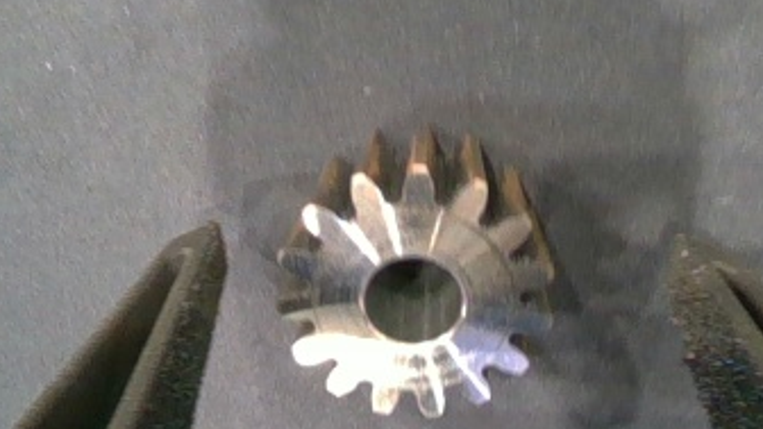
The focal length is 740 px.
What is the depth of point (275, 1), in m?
0.12
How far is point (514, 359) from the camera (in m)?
0.11
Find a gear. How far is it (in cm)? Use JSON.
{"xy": [412, 298], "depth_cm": 11.7}
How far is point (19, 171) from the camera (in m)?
0.13
